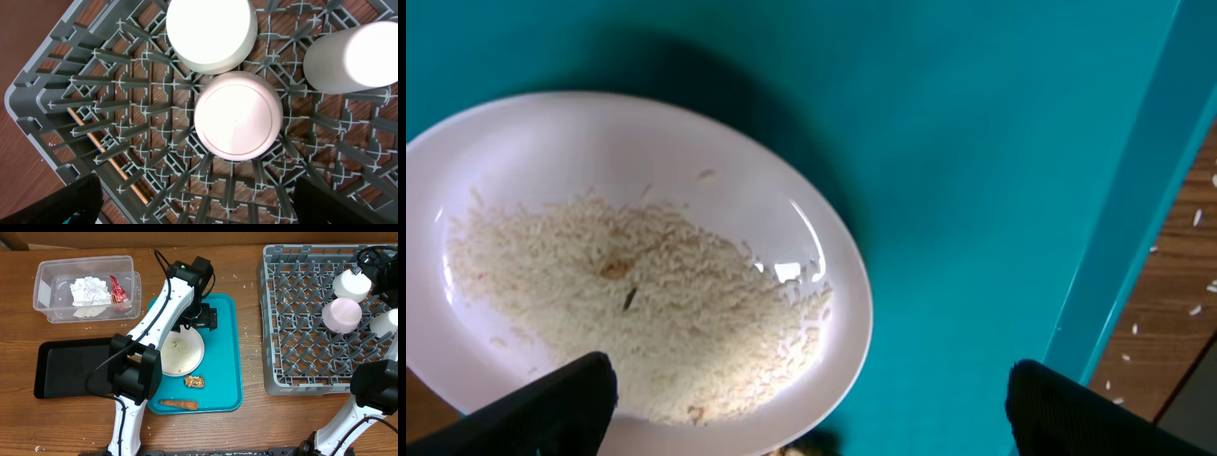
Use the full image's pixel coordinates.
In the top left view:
Which way must you shift to be aligned with the white cup at (351,56): left or right? right
Is the gap between the fingertips and the upturned pink bowl at (237,115) smaller than 6 centimeters? (Y/N) N
How much further along its pointing direction must the tool tip go to reach the level of the upturned white bowl at (211,31)? Measure in cm. 17.3 centimeters
The upturned white bowl at (211,31) is on the left or the right of the end effector? right
would 7 centimeters of forward travel leave the gripper short of the white cup at (351,56)
(Y/N) Y
